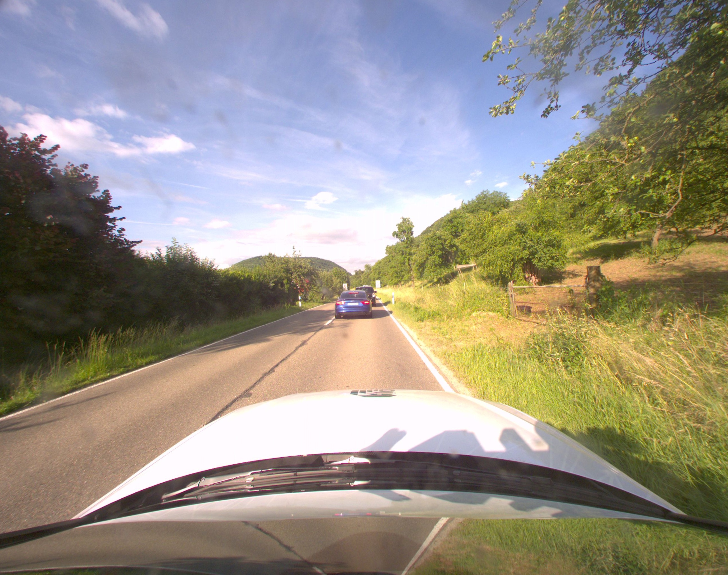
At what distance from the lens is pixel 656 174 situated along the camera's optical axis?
2.82 metres

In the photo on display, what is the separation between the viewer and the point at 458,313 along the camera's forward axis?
11.8 m

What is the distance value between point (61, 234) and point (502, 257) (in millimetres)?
17400

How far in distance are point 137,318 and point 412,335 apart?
11329 millimetres

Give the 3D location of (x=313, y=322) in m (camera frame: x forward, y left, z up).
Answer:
(12.48, 2.57, -1.64)

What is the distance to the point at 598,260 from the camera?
18.2 m

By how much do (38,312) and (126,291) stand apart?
1964 millimetres

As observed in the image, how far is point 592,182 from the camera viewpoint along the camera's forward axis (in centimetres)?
265

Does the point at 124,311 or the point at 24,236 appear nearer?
the point at 24,236

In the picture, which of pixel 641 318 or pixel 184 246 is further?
pixel 184 246

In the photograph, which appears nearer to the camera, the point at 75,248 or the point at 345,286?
the point at 75,248

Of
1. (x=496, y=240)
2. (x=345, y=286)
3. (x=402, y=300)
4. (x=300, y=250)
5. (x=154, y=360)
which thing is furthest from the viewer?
(x=345, y=286)

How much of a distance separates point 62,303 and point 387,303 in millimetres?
19263

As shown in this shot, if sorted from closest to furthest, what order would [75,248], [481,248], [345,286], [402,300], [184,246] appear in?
[75,248] → [184,246] → [481,248] → [402,300] → [345,286]

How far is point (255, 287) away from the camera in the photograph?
21829 mm

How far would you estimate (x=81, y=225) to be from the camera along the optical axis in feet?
26.1

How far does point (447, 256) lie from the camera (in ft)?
110

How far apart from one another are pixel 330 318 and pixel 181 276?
738 centimetres

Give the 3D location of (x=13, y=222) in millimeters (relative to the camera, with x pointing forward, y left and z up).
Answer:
(6187, 8068, 1421)

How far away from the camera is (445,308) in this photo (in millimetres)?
12827

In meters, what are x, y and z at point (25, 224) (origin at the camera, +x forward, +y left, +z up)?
(6.53, 8.23, 1.46)

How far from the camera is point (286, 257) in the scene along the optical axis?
1287 inches

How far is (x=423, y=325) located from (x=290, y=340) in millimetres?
4627
